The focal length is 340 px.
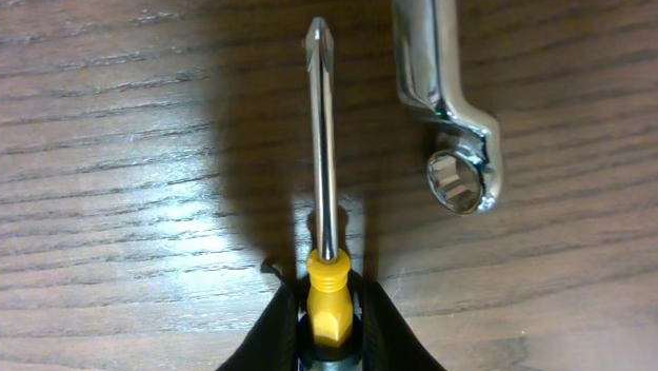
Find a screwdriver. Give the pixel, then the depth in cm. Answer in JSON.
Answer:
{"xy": [323, 155], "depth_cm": 7.5}

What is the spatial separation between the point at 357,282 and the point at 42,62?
0.085m

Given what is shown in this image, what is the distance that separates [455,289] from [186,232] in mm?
76

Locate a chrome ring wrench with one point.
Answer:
[445, 97]

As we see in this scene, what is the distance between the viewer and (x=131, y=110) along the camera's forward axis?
7.0cm

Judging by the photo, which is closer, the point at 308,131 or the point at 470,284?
the point at 308,131

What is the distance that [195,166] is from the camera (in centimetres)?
7.6

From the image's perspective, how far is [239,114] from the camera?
0.234ft

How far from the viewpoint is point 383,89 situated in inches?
2.77

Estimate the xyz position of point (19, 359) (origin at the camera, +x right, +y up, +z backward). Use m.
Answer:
(-0.096, -0.054, -0.104)

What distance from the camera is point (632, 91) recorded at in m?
0.073

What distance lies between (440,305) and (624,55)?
0.246 feet

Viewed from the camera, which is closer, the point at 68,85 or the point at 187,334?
the point at 68,85

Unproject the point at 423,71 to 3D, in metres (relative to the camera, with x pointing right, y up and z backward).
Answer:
(0.016, 0.019, -0.057)

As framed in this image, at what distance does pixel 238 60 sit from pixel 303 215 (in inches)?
1.50

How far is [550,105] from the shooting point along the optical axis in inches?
2.90

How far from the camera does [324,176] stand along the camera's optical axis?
0.254ft

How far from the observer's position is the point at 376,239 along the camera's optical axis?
3.51 inches
